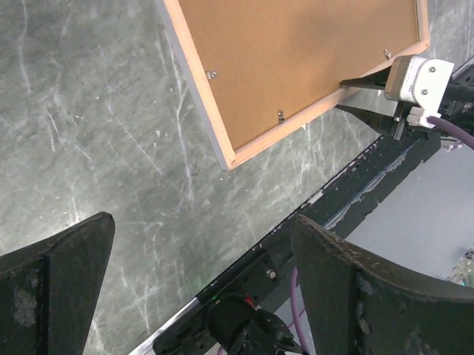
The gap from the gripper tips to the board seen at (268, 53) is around 30 cm.
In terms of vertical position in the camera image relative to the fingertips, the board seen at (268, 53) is further up.
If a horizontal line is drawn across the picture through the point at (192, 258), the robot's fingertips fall above it.
